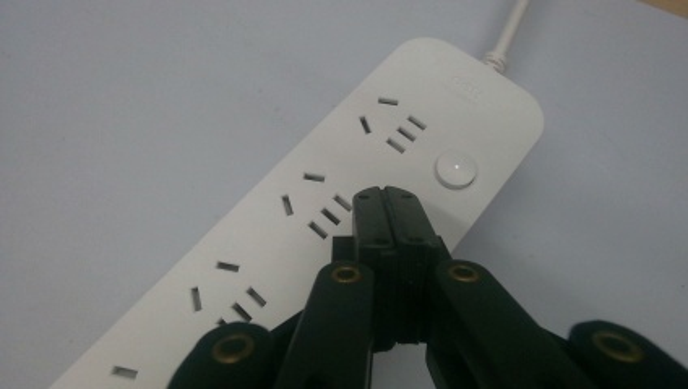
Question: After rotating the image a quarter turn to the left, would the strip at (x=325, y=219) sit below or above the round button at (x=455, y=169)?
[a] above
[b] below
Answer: b

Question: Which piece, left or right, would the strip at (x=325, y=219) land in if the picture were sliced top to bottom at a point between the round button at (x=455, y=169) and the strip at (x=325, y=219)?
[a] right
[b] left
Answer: b

